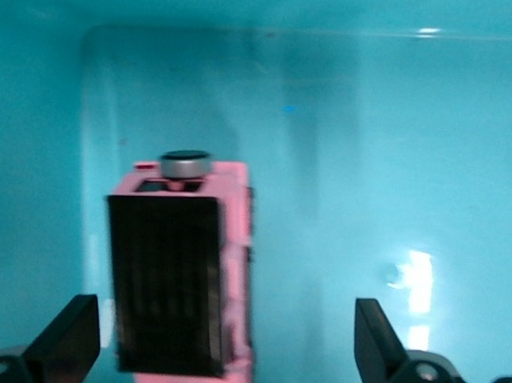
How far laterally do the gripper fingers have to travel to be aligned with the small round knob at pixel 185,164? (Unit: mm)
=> left 14 millimetres
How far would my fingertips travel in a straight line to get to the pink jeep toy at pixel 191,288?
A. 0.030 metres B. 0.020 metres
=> A.
